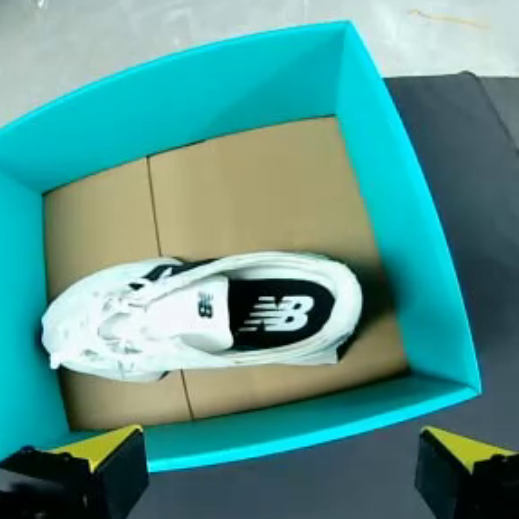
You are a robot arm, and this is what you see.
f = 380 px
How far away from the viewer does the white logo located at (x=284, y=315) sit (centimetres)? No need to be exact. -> Approximately 31 centimetres.
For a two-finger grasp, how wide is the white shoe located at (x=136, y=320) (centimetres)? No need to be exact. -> Approximately 8 centimetres.
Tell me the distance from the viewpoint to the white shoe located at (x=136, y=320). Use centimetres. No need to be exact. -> Approximately 27 centimetres.
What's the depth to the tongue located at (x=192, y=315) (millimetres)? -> Approximately 263 millimetres.
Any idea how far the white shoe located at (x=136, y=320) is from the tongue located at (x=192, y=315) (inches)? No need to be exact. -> Approximately 2 inches.
